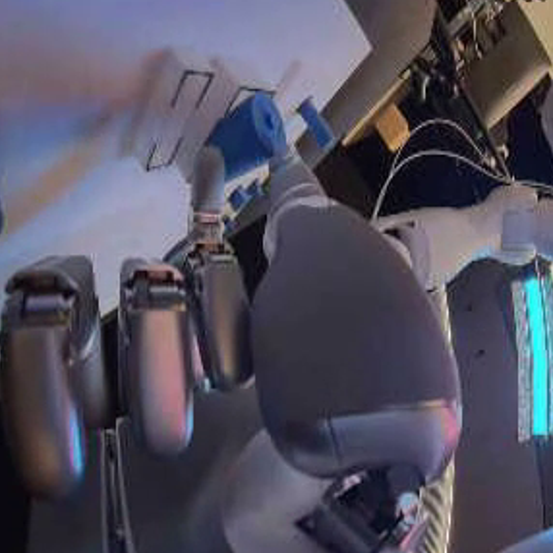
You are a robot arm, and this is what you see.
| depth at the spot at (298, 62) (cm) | 17.8 |
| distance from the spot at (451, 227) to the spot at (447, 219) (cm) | 1.2 |
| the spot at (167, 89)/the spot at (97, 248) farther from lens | spot at (97, 248) |
